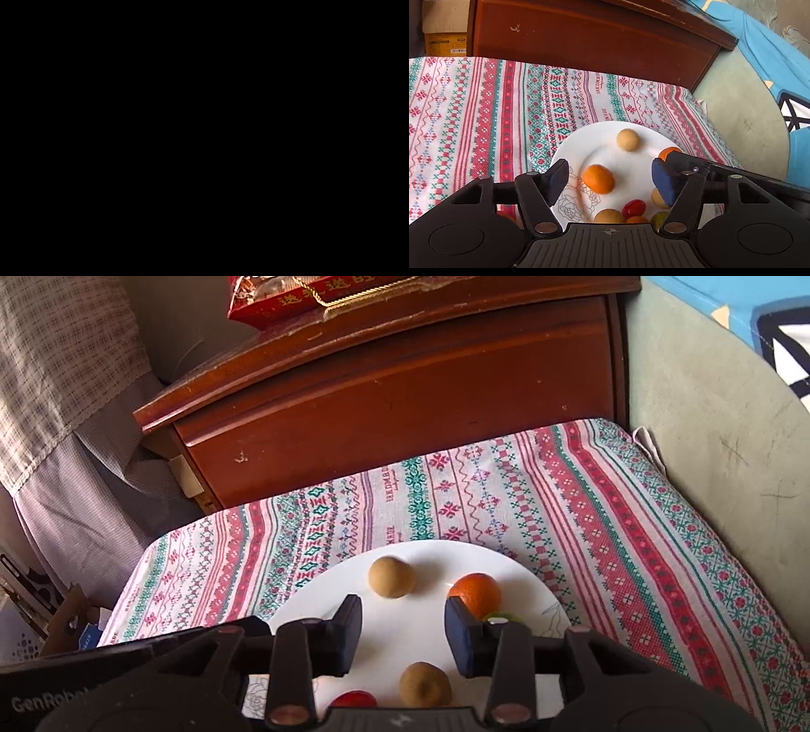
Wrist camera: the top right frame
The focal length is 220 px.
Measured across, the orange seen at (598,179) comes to 0.035 m.
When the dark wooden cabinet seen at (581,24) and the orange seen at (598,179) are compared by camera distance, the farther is the dark wooden cabinet.
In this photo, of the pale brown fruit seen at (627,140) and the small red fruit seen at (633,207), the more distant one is the pale brown fruit.
